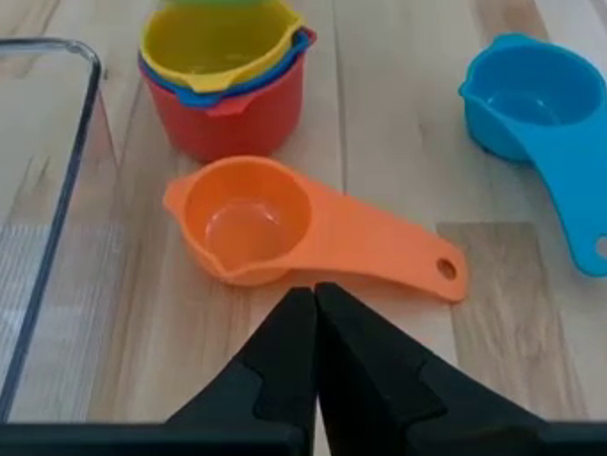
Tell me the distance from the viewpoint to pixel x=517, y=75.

Roughly 31.4 centimetres

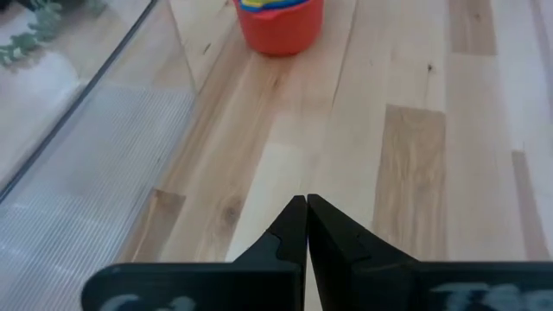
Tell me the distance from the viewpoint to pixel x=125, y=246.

Roughly 18.7 centimetres

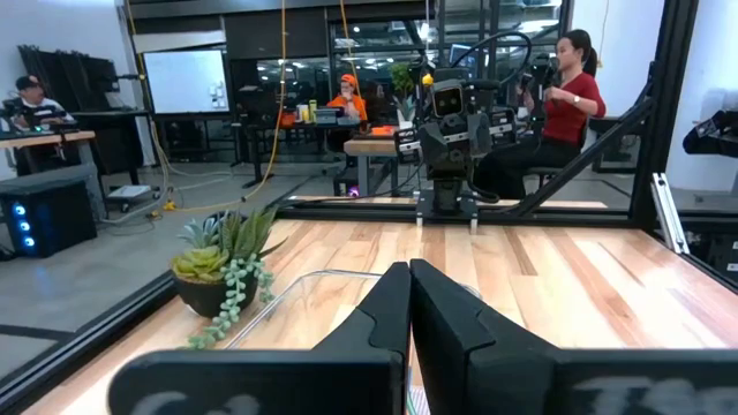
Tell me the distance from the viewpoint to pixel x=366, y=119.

Roughly 334.8 centimetres

